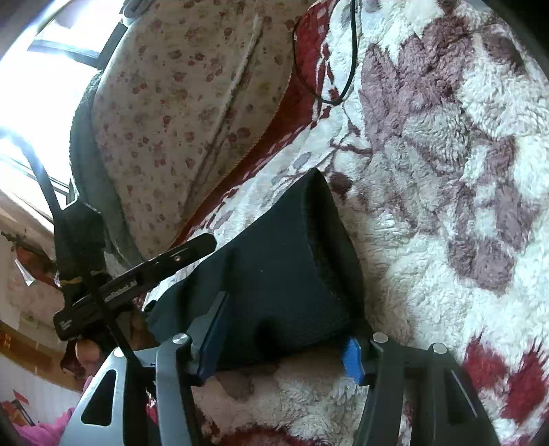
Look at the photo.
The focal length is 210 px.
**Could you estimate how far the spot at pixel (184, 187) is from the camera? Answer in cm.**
About 46.2 cm from the camera.

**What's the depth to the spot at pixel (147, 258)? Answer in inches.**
I'd say 26.2 in.

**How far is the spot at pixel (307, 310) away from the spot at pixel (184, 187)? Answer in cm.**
About 46.3 cm, straight-line.

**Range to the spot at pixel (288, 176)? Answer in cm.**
21.7 cm or so.

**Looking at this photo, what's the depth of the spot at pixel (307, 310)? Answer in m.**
About 0.100 m from the camera.

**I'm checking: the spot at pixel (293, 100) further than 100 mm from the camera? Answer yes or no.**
yes

